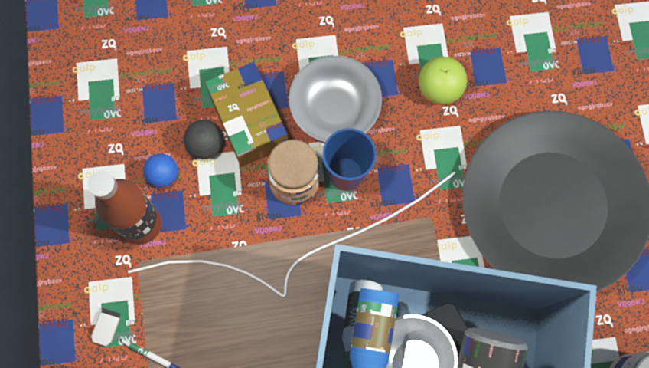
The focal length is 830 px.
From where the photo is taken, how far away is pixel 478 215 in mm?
1169

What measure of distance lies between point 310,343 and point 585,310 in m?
0.38

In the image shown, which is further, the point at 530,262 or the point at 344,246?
the point at 530,262

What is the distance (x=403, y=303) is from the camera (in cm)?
114.9

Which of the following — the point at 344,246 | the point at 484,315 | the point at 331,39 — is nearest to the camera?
the point at 344,246

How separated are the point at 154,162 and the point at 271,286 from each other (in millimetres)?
235

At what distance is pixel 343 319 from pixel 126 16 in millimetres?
556

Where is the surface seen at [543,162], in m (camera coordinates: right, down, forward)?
(0.317, -0.031, 1.202)

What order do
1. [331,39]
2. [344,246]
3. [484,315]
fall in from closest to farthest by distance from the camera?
[344,246]
[484,315]
[331,39]

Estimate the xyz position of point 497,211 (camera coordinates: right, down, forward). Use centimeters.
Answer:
(24.6, 3.9, 118.1)

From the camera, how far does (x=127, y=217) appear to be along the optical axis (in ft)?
3.36

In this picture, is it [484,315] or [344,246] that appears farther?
[484,315]

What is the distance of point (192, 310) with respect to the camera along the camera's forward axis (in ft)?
3.75

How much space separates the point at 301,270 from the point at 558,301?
0.35 metres

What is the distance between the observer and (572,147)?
120.5 cm

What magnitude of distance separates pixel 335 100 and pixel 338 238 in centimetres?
20.5

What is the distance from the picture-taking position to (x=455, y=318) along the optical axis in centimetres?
106.0

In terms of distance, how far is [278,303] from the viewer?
3.769ft

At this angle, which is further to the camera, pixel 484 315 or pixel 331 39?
pixel 331 39

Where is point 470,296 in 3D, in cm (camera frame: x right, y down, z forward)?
(19.9, 15.3, 113.2)

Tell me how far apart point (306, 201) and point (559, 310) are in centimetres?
37.3

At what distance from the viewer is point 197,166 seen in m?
1.20

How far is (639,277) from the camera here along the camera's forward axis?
1.17 meters
